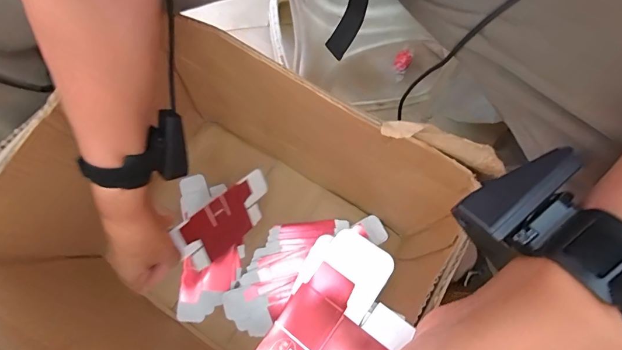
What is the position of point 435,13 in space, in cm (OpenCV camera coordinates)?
(12.2, -15.9, 38.4)

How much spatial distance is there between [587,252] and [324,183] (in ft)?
1.58

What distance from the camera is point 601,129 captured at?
0.934 feet

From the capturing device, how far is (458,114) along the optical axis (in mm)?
559

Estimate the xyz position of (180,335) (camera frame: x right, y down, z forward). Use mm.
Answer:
(-203, 246, 597)

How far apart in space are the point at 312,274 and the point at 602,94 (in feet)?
0.81

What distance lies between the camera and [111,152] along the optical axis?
1.064 feet

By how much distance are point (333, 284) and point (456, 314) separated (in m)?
0.08

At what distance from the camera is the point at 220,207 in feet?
1.75

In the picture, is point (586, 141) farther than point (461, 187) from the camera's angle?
No

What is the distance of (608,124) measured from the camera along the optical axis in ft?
0.93

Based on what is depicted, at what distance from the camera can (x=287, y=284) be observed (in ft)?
1.96

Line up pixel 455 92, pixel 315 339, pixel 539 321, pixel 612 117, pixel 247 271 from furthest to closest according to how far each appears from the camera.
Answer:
pixel 247 271 > pixel 455 92 > pixel 612 117 > pixel 315 339 > pixel 539 321

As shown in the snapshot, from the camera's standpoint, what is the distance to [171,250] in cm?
44.5

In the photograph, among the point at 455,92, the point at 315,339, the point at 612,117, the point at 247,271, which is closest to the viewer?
the point at 315,339

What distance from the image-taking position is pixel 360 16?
364 mm

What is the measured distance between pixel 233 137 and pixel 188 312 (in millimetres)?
295

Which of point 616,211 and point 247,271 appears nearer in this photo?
point 616,211

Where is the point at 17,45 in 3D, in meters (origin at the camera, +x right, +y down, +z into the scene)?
(-0.271, -0.119, 0.338)

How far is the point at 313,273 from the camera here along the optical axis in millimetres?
270

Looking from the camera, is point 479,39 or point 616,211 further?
point 479,39

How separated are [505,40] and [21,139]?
455 mm

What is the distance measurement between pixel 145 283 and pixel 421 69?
22.41 inches
